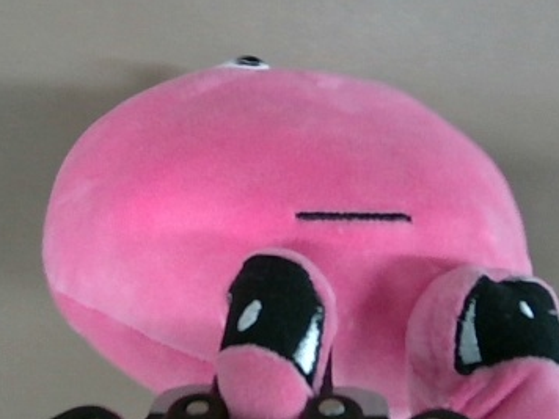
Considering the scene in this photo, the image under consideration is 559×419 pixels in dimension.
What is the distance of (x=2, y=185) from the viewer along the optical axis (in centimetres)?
49.3

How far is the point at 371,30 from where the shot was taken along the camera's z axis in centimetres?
54.6

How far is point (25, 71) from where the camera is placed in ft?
1.557

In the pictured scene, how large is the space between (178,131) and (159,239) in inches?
1.57

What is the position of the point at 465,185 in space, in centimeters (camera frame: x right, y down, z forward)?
(6.5, -0.8, 20.9)

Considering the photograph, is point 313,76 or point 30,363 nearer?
point 313,76

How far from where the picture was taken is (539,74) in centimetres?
61.3

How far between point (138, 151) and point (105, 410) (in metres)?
0.112

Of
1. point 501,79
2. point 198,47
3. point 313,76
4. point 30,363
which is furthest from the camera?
point 501,79

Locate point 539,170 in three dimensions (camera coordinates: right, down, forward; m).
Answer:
(0.283, -0.042, 0.644)

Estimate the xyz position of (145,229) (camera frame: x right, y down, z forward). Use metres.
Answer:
(-0.044, 0.006, 0.207)

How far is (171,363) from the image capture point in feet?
0.693

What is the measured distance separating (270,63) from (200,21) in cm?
7.1

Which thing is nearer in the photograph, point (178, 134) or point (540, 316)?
point (540, 316)

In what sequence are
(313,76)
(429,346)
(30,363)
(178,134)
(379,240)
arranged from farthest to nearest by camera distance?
(30,363), (313,76), (178,134), (379,240), (429,346)

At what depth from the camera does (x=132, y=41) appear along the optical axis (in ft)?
1.609

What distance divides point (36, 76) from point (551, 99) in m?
0.503

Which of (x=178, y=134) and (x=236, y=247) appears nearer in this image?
(x=236, y=247)

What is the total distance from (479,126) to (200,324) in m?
0.483

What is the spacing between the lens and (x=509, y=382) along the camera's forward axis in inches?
5.80

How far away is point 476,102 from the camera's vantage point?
1.967 feet

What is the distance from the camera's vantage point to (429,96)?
22.90 inches

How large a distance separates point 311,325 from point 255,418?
0.101 ft
